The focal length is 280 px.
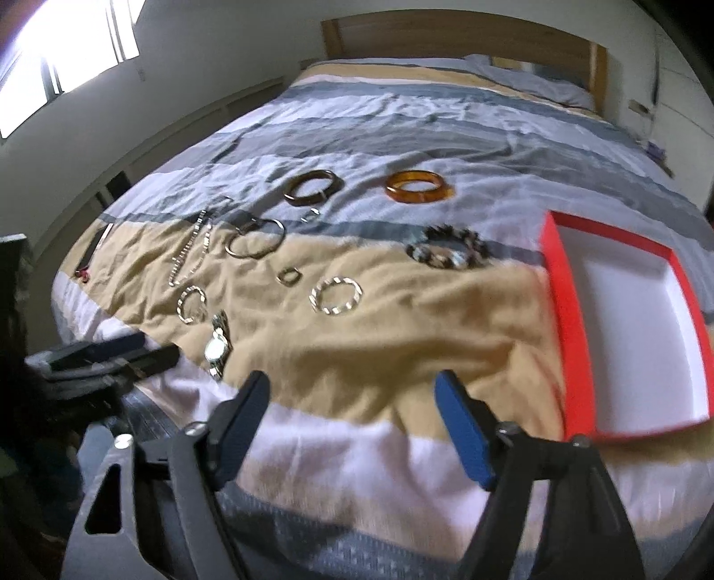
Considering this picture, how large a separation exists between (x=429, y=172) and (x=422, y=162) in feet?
0.169

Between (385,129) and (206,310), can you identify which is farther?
(385,129)

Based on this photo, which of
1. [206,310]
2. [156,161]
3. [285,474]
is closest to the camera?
[285,474]

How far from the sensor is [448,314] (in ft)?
0.611

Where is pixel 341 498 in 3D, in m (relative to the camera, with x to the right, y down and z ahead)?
(-0.006, 0.108, 0.121)

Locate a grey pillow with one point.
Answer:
(527, 74)

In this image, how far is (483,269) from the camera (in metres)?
0.216

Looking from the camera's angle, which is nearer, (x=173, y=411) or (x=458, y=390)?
(x=458, y=390)

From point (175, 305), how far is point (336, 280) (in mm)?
179

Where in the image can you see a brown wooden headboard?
[446, 35]

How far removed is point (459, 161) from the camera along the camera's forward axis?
0.341 m

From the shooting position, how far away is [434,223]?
256 mm

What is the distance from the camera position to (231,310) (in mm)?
220

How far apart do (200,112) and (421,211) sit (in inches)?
64.44

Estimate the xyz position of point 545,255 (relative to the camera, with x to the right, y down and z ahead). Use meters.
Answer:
(0.184, -0.043, 0.214)

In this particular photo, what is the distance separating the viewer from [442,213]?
265 mm

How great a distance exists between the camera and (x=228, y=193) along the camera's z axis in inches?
14.82

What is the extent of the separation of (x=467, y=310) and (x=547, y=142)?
0.521m

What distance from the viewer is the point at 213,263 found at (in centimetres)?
26.3

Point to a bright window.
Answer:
[48,48]

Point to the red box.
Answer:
[567,321]
